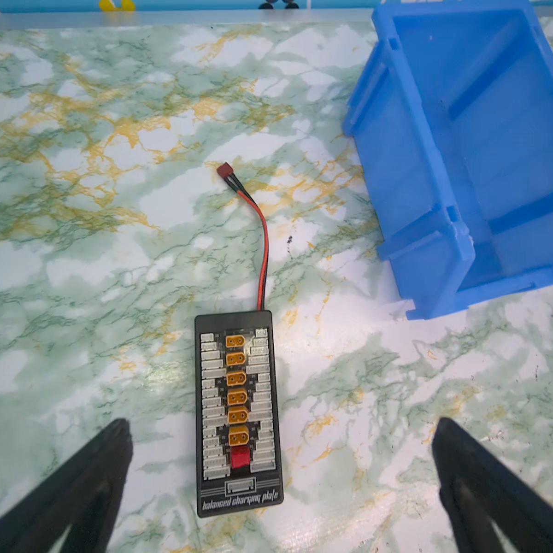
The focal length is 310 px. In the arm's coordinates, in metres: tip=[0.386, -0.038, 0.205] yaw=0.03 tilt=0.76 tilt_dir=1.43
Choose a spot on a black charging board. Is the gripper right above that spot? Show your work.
Black charging board: at (238, 415)
Where the gripper would land: (240, 385)
Offset right in the image ≈ -0.002 m
Offset up in the image ≈ -0.022 m
Image right, in the arm's axes = (cos(yaw), sin(yaw)) = (cos(0.03), sin(0.03)) = (1.000, 0.030)
Image up, in the arm's axes = (-sin(yaw), cos(yaw)) = (-0.030, 1.000)
Move = offset right * image right + offset up * image up = -0.002 * (1.000, 0.030) + (-0.022) * (-0.030, 1.000) = (-0.001, -0.022) m
Target = tip + move = (0.386, -0.038) + (-0.001, -0.022) = (0.385, -0.060) m
Length of the move = sqrt((-0.001)^2 + (-0.022)^2) = 0.022 m
Lined up (within 0.02 m)? 0.022 >= 0.02, so no
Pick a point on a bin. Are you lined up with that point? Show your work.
Bin: at (411, 167)
Where the gripper would land: (240, 385)
Offset right in the image ≈ 0.131 m
Offset up in the image ≈ 0.161 m
Image right, in the arm's axes = (cos(yaw), sin(yaw)) = (cos(0.03), sin(0.03)) = (1.000, 0.030)
Image up, in the arm's axes = (-sin(yaw), cos(yaw)) = (-0.030, 1.000)
Move = offset right * image right + offset up * image up = 0.131 * (1.000, 0.030) + 0.161 * (-0.030, 1.000) = (0.126, 0.165) m
Target = tip + move = (0.386, -0.038) + (0.126, 0.165) = (0.512, 0.127) m
Length of the move = sqrt(0.126^2 + 0.165^2) = 0.208 m
Lined up (within 0.02 m)? 0.208 >= 0.02, so no
